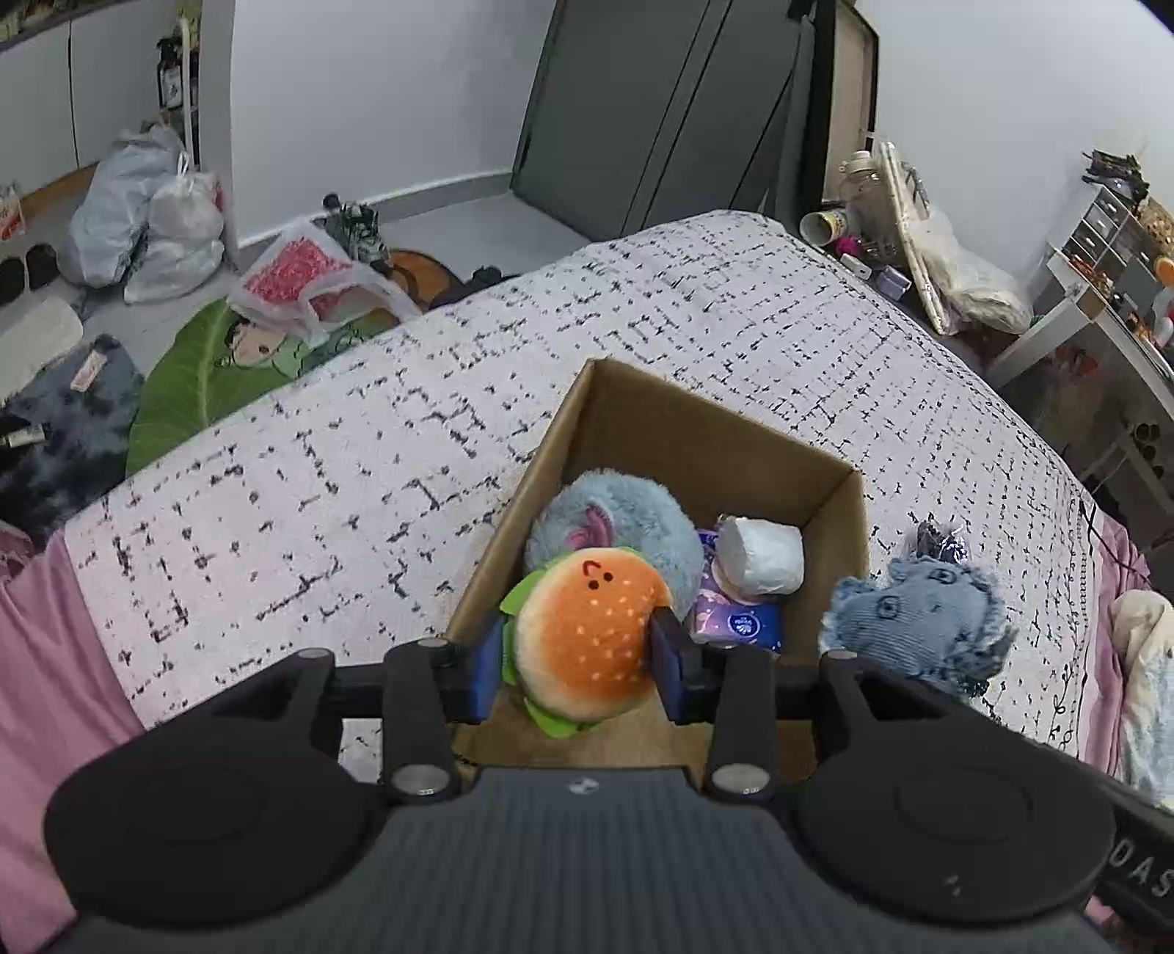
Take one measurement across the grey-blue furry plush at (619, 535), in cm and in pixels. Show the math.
Physical size: about 7.3 cm
Edges: (541, 511), (704, 561)
Size in pixels = sqrt((704 - 541)^2 + (561 - 511)^2) = 170 px
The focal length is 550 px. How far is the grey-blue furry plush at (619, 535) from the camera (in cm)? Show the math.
Distance from the camera = focal length * physical size / size in pixels = 550 * 7.3 / 170 = 23.6 cm
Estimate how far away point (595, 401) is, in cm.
27.7
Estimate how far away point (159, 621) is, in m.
0.202
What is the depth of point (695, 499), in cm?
30.1
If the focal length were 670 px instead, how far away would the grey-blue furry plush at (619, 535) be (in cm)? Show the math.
Distance from the camera = focal length * physical size / size in pixels = 670 * 7.3 / 170 = 28.8 cm
